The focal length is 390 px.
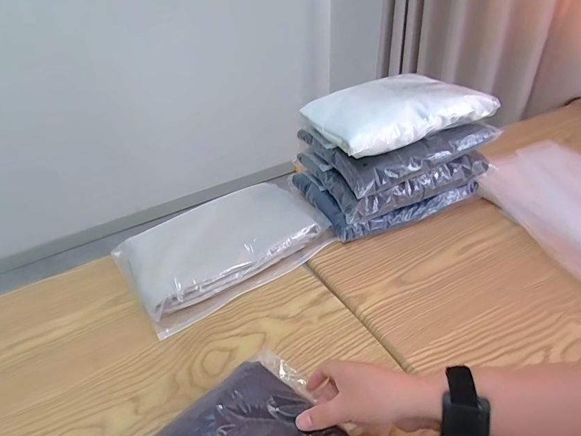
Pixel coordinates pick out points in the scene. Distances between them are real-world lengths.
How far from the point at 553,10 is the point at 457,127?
2.851 feet

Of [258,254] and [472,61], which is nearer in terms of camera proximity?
[258,254]

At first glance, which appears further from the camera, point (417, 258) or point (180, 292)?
point (417, 258)

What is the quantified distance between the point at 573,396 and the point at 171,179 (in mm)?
2205

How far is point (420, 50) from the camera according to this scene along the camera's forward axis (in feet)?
4.996

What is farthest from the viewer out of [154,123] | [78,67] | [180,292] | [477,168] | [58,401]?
[154,123]

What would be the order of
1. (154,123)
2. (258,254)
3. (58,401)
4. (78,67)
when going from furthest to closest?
(154,123) → (78,67) → (258,254) → (58,401)

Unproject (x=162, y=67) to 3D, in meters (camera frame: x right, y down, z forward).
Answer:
(-0.675, -0.795, 2.055)

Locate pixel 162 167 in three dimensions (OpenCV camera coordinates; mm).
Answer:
(-728, -285, 2226)

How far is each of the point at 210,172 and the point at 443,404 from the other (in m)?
2.158

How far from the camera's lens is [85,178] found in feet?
6.852

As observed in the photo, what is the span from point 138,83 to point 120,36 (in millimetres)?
234

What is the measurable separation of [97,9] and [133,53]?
232 mm

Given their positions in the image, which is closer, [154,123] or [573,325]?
[573,325]

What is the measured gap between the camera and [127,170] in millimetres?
2161

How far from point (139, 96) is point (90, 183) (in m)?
0.538

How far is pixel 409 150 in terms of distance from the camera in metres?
0.619

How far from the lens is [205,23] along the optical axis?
1.999 metres

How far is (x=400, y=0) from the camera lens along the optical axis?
59.43 inches

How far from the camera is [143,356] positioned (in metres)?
0.509

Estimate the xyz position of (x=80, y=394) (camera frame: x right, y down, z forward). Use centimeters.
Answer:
(-25.0, 21.1, 46.7)

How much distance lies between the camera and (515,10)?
1212 mm

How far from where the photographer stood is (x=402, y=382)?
1.122 feet
